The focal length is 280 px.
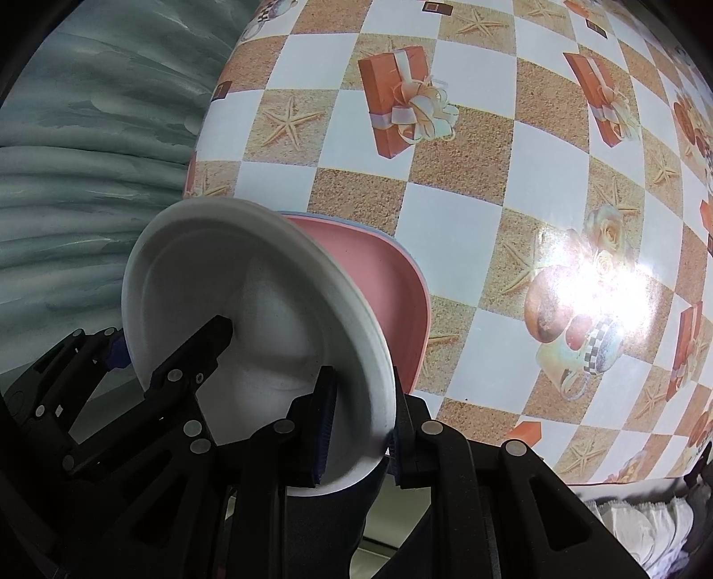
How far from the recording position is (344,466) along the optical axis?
0.312ft

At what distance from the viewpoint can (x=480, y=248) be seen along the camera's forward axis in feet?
0.57

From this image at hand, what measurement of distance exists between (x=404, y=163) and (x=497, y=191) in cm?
7.0

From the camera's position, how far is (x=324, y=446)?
0.08m

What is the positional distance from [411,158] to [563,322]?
6.64 inches

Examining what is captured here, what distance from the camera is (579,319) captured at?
0.542 feet

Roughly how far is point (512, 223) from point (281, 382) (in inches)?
7.18

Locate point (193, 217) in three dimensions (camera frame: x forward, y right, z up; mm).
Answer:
(80, -58, 31)

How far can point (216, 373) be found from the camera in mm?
139

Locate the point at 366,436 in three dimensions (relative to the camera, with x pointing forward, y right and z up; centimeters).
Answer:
(9.0, 0.3, -4.7)

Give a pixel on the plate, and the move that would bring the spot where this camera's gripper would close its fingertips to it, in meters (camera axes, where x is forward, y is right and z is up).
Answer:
[222, 285], offset (-0.001, -0.071, 0.046)

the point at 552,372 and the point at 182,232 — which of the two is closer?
the point at 182,232

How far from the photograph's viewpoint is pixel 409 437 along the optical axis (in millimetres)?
78

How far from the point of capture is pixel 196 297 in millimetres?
125

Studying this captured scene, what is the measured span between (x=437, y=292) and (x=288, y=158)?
6.12 inches

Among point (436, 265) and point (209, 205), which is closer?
point (209, 205)

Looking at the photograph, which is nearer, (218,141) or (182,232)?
(182,232)

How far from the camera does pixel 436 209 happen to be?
17.7 centimetres
